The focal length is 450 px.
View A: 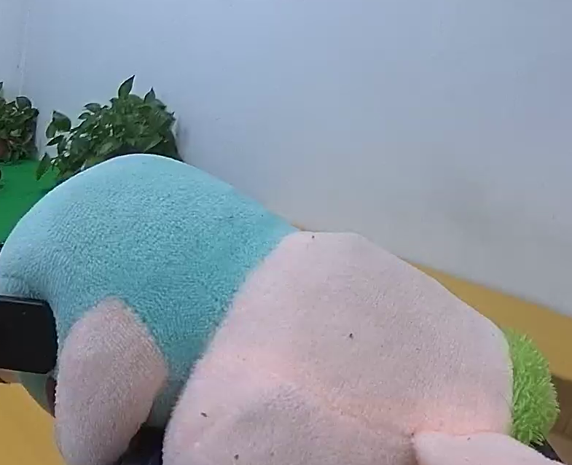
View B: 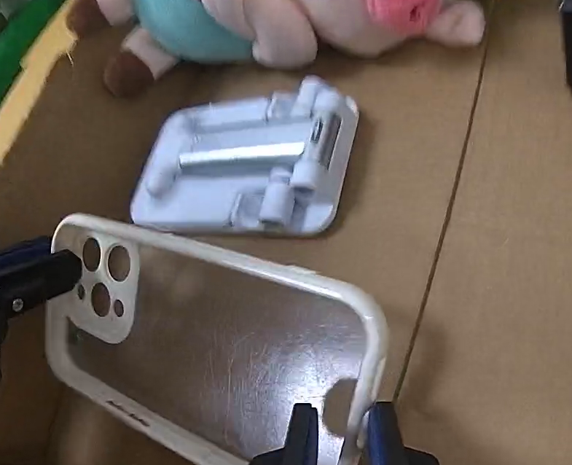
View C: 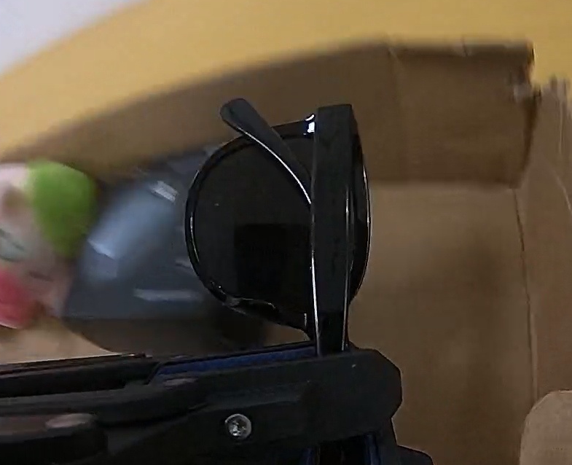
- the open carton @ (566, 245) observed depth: 12.3 cm
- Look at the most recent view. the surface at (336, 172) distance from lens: 11.9 cm
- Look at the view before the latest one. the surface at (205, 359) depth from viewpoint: 17.2 cm
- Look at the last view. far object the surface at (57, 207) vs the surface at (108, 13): The surface at (108, 13)
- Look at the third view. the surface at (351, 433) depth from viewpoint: 8.5 cm
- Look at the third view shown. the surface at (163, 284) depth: 17.7 cm
